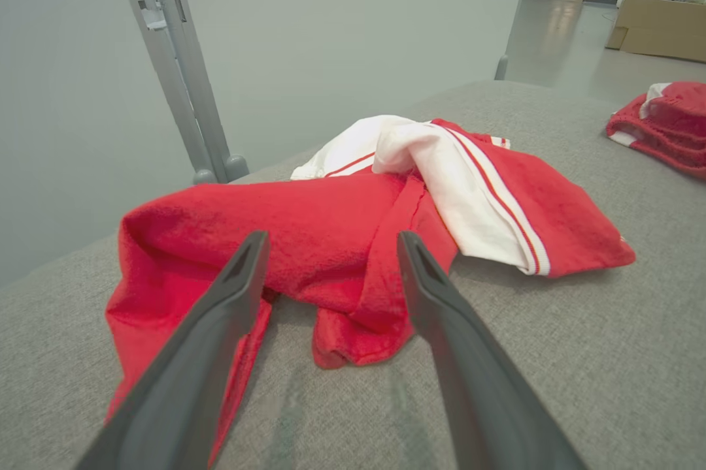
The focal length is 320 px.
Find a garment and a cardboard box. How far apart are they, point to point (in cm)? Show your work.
Garment: pixel (524, 220), depth ≈ 18.6 cm
Cardboard box: pixel (667, 28), depth ≈ 167.4 cm
Gap in the image plane ≈ 216.0 cm
Depth gap = 167.4 - 18.6 = 148.8 cm
Distance = √(gap in the image plane² + depth gap²) = √(216.0² + 148.8²) = 262.3 cm
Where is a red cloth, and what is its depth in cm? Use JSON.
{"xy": [333, 219], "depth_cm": 16.2}
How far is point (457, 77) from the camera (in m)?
0.924
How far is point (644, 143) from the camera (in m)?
0.305
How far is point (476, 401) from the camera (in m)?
0.060
